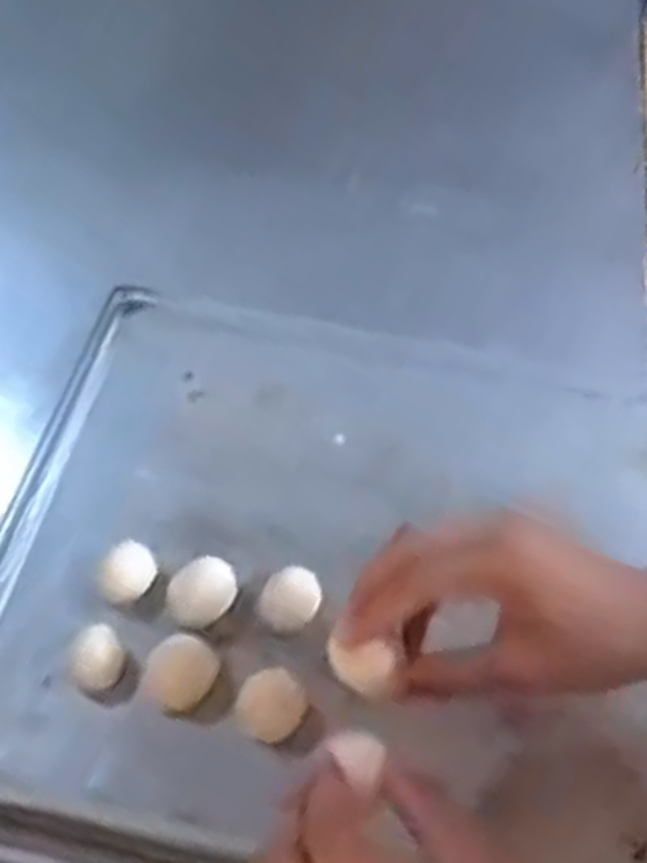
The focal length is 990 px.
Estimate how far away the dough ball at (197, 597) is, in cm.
59.6
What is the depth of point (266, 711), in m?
0.541
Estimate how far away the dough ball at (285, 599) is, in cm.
59.3
